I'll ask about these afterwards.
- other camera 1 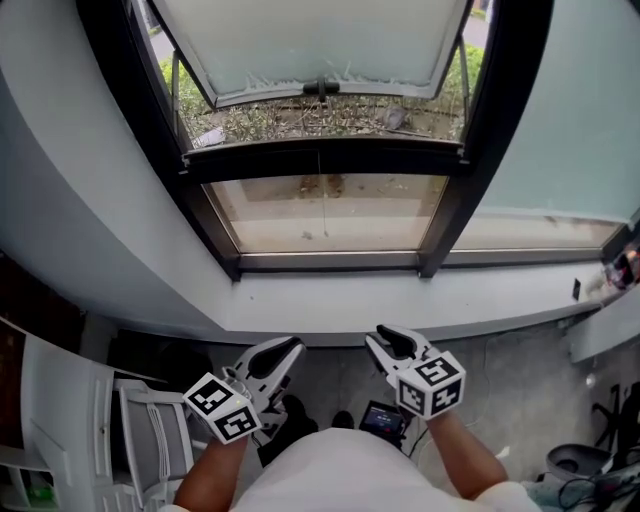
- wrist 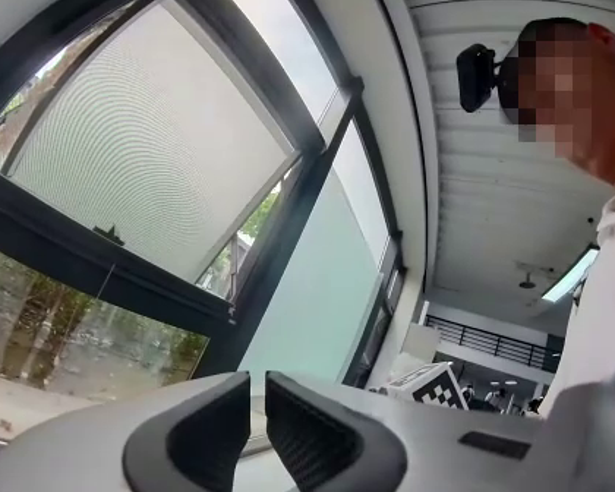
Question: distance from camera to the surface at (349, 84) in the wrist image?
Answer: ~1.24 m

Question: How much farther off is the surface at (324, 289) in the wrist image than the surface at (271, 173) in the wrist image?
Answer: ~0.41 m

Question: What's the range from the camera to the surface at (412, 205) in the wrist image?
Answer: ~2.11 m

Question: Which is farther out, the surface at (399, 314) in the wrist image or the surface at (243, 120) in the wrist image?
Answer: the surface at (399, 314) in the wrist image

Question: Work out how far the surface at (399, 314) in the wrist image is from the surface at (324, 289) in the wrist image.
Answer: ~2.08 m

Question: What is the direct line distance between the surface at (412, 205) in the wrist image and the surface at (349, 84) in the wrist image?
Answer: ~1.28 m

